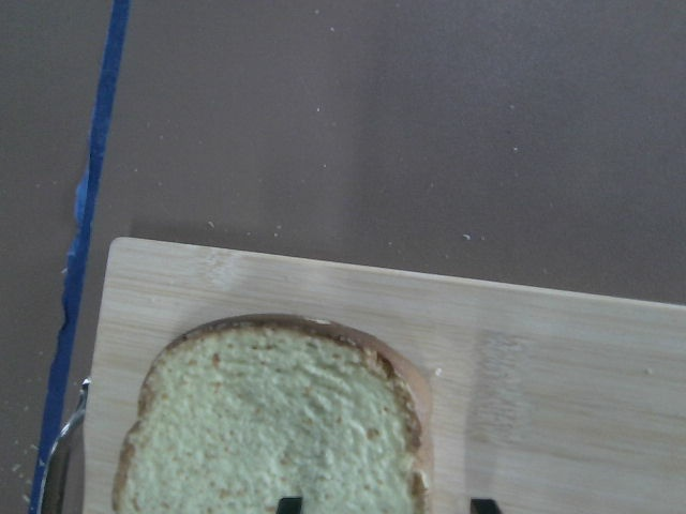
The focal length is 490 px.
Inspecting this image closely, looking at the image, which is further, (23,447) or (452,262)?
(23,447)

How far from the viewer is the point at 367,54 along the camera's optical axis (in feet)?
0.690

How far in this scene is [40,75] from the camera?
0.247 metres

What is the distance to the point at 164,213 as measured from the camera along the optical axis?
0.741 ft

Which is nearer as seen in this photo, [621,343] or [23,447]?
[621,343]

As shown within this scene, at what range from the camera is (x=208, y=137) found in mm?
224

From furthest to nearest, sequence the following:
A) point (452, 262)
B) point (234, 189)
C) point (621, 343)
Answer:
point (234, 189), point (452, 262), point (621, 343)

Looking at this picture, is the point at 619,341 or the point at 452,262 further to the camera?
the point at 452,262

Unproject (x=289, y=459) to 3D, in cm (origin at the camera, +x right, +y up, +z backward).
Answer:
(-1.8, -7.1, -17.0)

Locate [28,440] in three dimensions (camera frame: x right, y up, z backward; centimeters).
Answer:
(-14.9, -8.8, -23.4)

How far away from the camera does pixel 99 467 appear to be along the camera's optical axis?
20.8 cm

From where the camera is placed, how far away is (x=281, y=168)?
21.5 cm

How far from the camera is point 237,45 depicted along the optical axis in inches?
8.83

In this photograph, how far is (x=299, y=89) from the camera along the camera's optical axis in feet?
0.709

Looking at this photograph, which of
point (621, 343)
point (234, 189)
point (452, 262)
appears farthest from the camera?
point (234, 189)

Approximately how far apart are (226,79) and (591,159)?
0.158 metres

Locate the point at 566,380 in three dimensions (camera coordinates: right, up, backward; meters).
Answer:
(0.077, -0.044, -0.171)

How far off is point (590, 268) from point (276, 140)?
13.8 cm

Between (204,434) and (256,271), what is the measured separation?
6.4 centimetres

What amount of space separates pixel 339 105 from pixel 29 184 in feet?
0.525

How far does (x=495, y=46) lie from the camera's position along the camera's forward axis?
199 millimetres

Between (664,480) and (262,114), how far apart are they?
20.5 cm

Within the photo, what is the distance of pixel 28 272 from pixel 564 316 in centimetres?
24.1
